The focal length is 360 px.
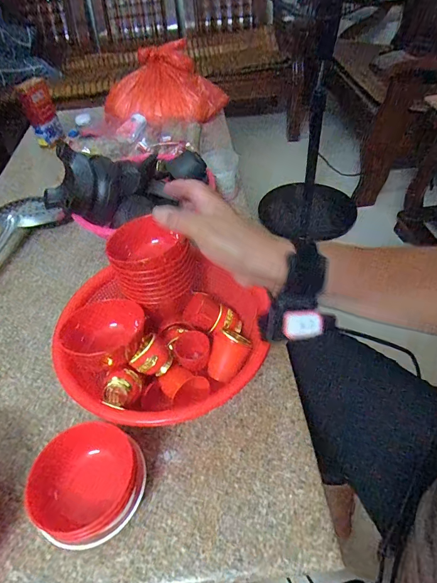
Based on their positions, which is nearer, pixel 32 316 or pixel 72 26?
pixel 32 316

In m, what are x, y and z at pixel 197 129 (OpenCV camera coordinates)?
(-0.054, -0.414, 0.931)

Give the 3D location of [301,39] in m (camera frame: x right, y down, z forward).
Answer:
(0.356, -1.078, 1.562)

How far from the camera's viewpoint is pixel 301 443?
42.6 centimetres

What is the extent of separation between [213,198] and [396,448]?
14.06 inches

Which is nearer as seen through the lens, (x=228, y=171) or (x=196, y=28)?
(x=228, y=171)

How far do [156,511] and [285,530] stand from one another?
0.14 meters

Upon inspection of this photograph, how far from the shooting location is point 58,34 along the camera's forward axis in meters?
2.21

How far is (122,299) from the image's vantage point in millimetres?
473

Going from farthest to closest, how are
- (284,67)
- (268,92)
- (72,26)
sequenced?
(72,26) > (268,92) > (284,67)

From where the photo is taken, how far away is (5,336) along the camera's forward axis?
0.57 metres

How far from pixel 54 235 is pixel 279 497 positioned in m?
0.63

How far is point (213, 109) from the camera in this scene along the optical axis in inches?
41.89

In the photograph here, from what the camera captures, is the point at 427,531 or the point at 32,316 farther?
the point at 32,316

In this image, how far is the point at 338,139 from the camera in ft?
4.25

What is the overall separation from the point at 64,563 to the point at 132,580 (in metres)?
0.07

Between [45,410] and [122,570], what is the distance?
21.6cm

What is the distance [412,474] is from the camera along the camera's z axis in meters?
0.41

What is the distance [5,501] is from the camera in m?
0.41

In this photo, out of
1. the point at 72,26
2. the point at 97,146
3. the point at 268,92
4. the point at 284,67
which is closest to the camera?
the point at 97,146

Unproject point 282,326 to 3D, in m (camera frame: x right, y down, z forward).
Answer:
(0.059, 0.033, 0.336)

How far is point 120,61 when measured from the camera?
233.6cm

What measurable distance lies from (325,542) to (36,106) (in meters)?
1.15
